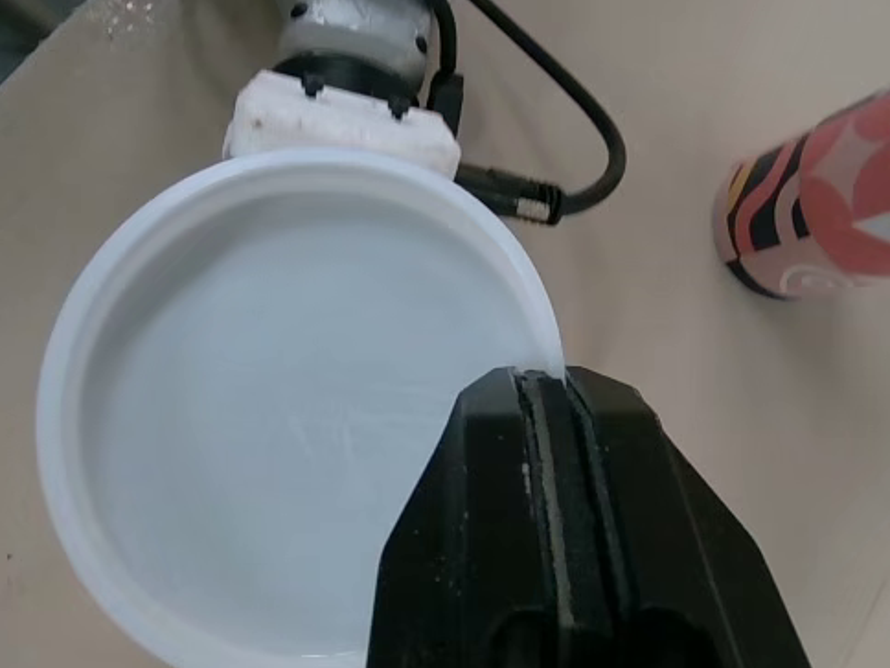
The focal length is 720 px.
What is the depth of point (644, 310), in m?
0.279
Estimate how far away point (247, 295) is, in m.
0.099
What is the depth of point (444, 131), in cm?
18.2
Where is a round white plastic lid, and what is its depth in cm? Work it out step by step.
Position in the image: (263, 352)
Edges: (129, 634), (418, 168)
Span in pixels = sqrt((418 - 129)^2 + (634 - 168)^2) = 548 px
Real span: about 6.9 cm
Distance from the camera = focal length * real span / span in pixels = 720 * 6.9 / 548 = 9.1 cm
